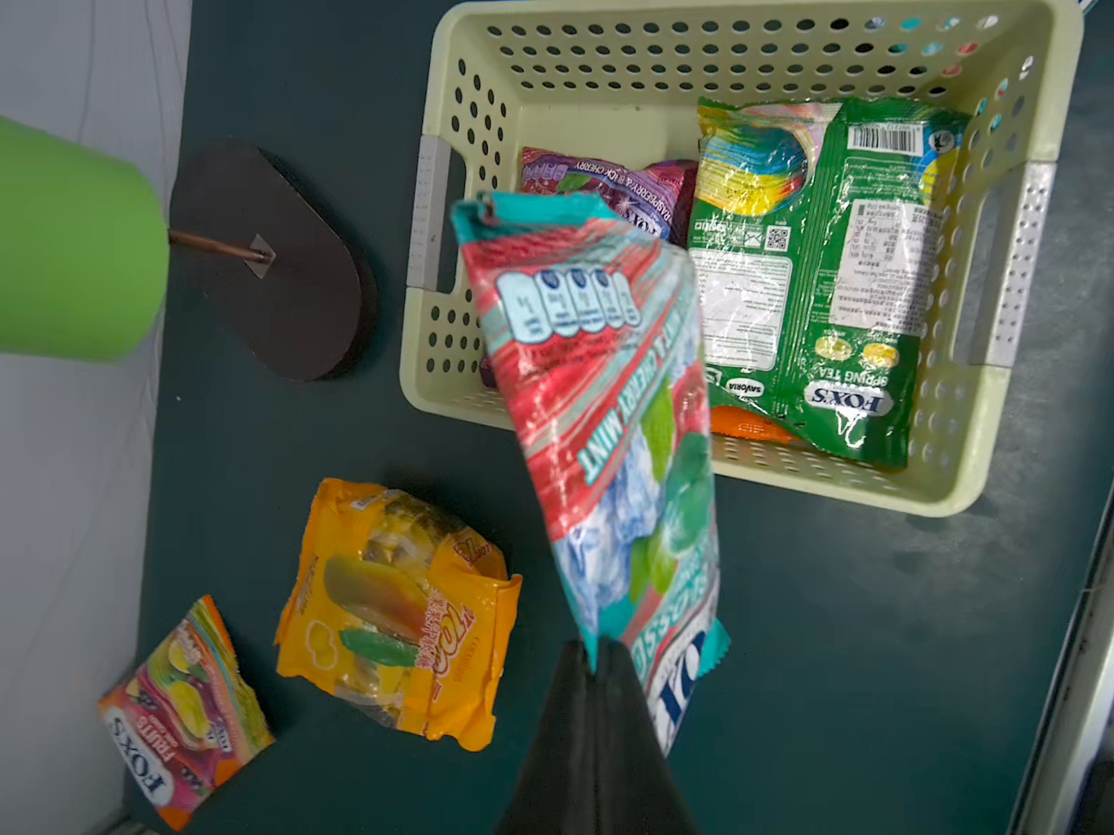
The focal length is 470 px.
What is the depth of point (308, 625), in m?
0.32
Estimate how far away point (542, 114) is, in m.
0.32
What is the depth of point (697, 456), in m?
0.13
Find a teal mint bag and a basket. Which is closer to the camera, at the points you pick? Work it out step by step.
Teal mint bag: at (587, 403), depth ≈ 8.5 cm
Basket: at (841, 490), depth ≈ 20.9 cm
Depths: 8.5 < 20.9
Closer: teal mint bag
